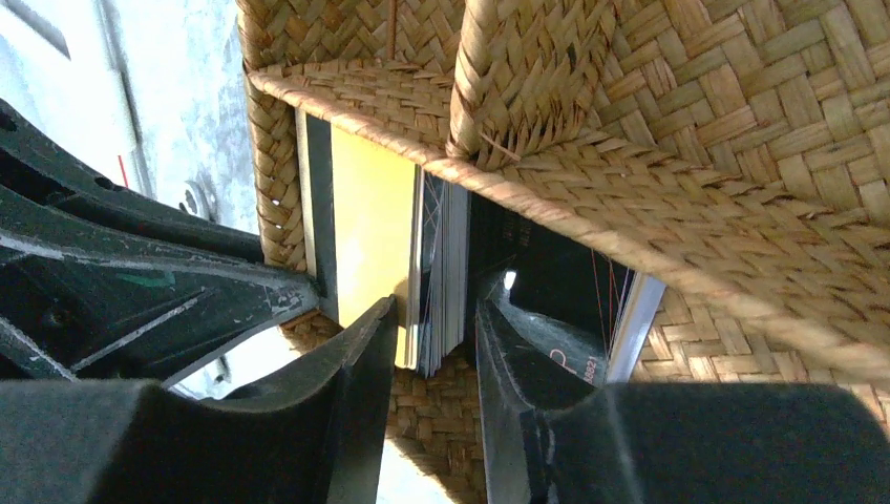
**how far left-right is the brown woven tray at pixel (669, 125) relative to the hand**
right by 0.062 m

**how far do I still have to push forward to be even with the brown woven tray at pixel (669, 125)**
0.020 m

